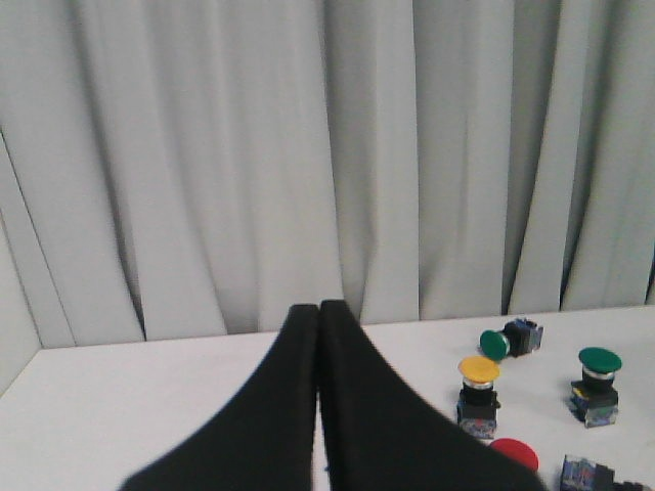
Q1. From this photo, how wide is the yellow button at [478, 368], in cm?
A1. Approximately 4 centimetres

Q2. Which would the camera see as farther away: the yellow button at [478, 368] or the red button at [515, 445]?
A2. The yellow button

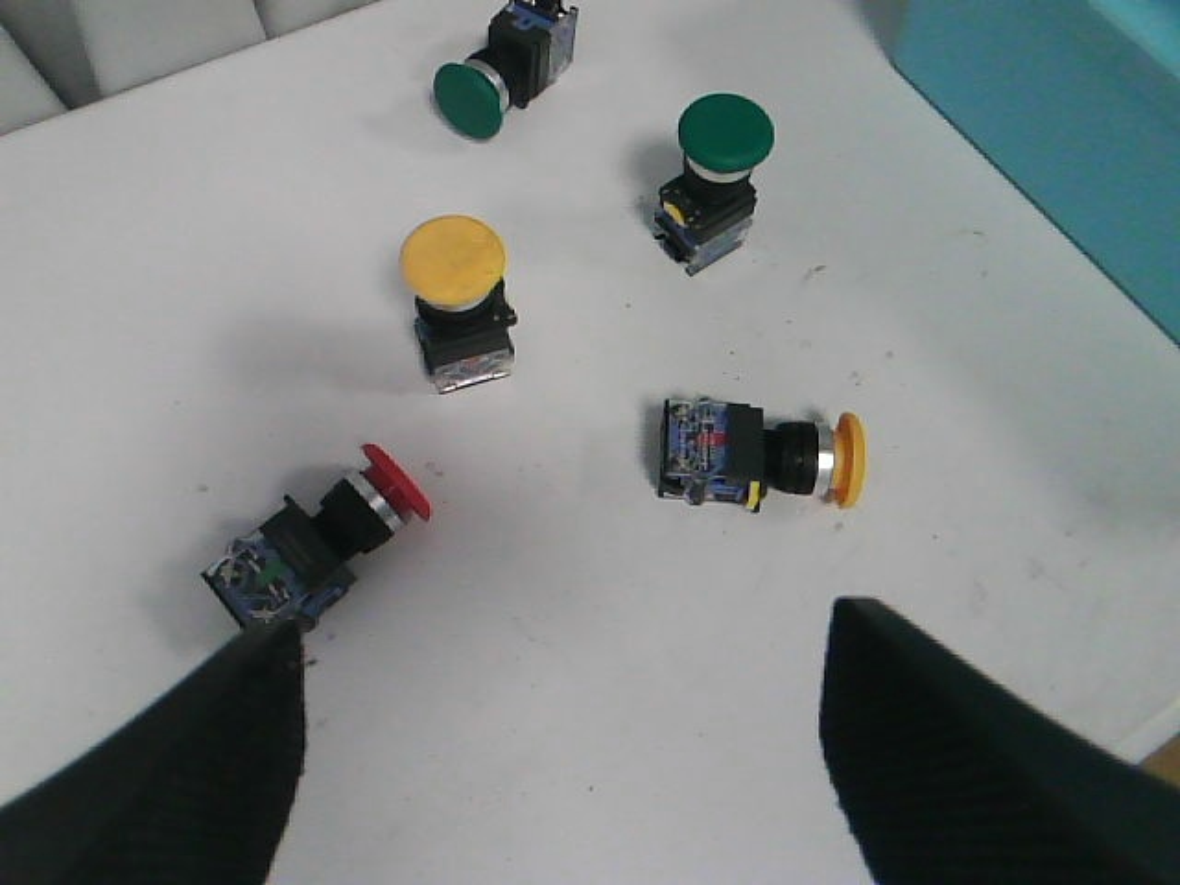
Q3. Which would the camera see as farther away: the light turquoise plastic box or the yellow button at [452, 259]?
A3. The light turquoise plastic box

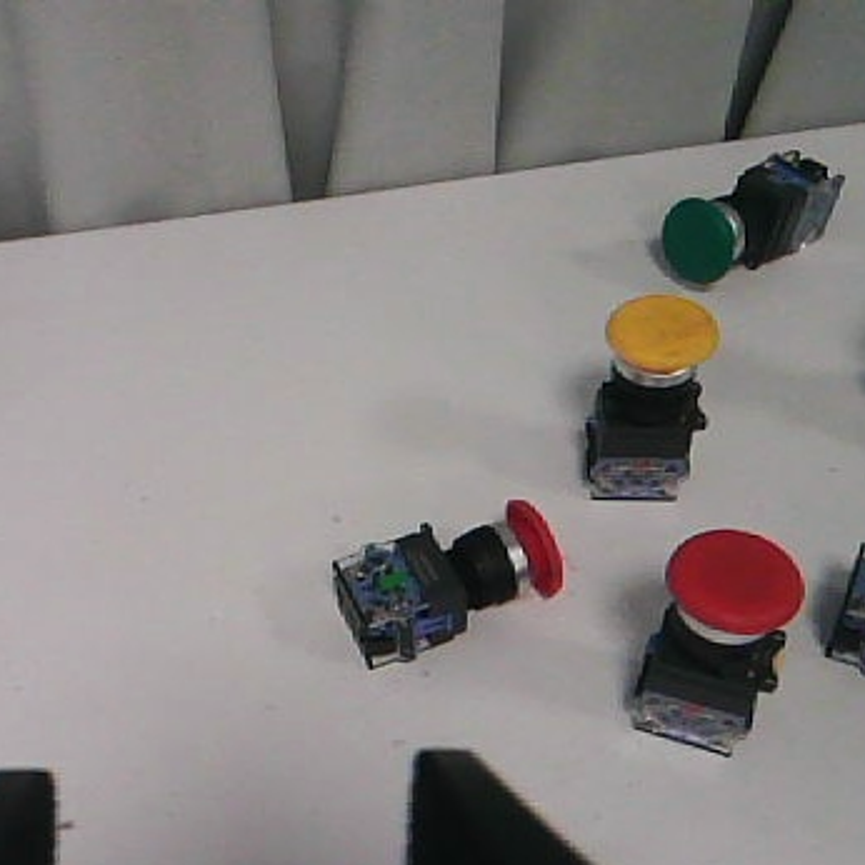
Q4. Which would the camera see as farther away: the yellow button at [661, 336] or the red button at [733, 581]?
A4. The yellow button

